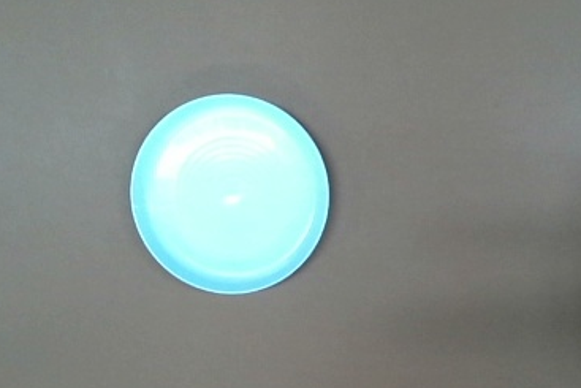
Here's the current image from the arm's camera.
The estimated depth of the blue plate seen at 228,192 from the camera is 57.7 cm.
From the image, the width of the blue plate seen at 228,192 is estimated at 18.4 cm.
